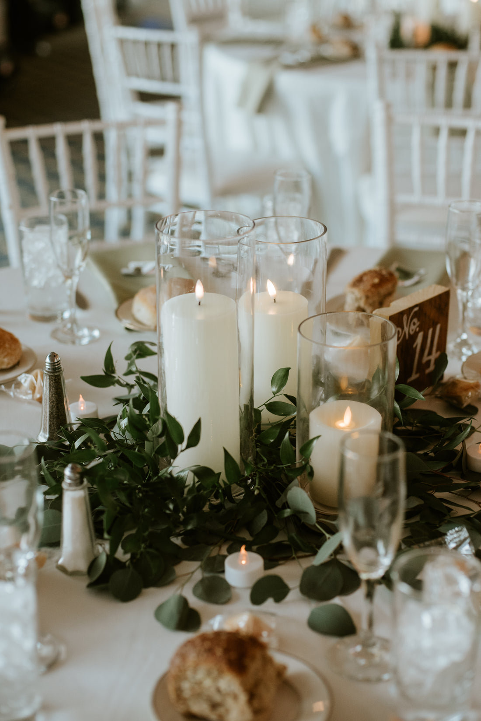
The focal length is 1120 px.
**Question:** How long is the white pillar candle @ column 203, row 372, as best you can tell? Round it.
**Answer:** Roughly 0.20 m.

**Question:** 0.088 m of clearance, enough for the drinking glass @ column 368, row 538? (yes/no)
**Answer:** Yes

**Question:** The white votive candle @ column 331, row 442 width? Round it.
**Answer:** Best guess: 0.07 m.

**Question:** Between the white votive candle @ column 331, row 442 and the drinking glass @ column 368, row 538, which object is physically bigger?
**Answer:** I'd go with the drinking glass.

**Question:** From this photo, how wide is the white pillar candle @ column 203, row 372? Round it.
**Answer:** It measures about 0.08 m.

